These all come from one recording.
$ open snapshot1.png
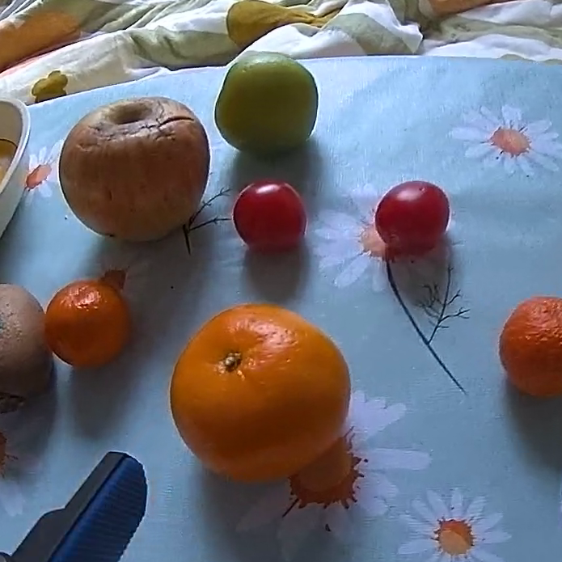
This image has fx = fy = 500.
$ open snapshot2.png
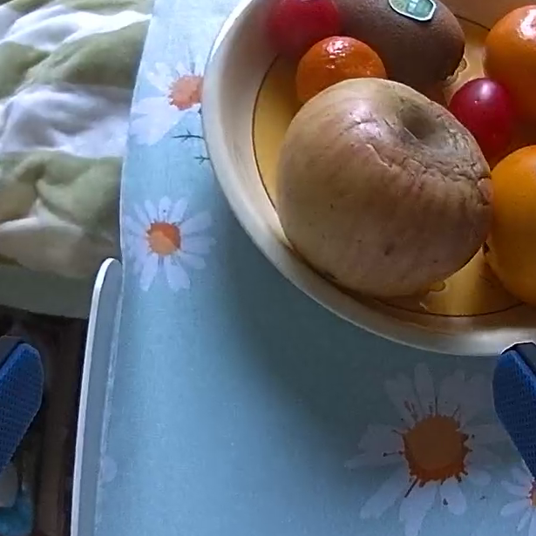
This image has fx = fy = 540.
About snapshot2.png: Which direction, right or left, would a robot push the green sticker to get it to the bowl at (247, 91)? left
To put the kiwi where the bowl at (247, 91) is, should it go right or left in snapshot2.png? left
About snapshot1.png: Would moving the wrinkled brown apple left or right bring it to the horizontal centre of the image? right
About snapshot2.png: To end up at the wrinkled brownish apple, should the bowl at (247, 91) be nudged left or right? right
